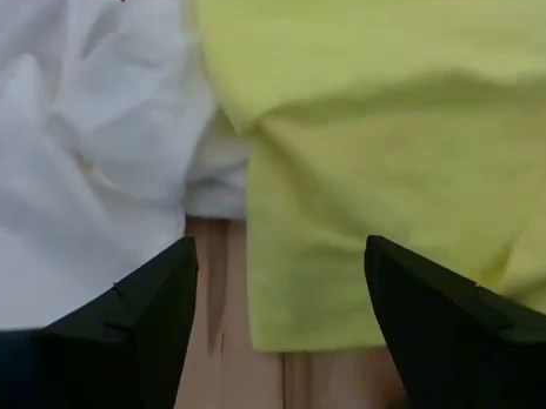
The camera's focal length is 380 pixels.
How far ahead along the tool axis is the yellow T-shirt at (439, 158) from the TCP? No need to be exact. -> 6 cm.
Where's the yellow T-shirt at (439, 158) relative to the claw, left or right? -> Right.
